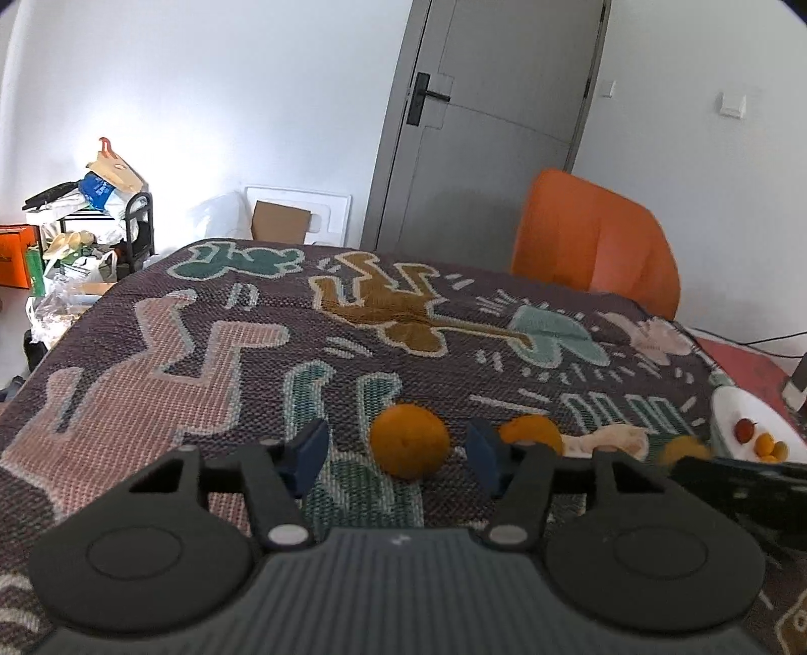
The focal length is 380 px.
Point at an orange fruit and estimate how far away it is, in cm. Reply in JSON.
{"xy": [410, 442], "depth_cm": 16.4}
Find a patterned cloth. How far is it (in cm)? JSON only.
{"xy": [228, 344], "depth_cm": 23.1}
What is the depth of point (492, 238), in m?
1.668
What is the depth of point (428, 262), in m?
0.426
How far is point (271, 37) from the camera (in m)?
1.067
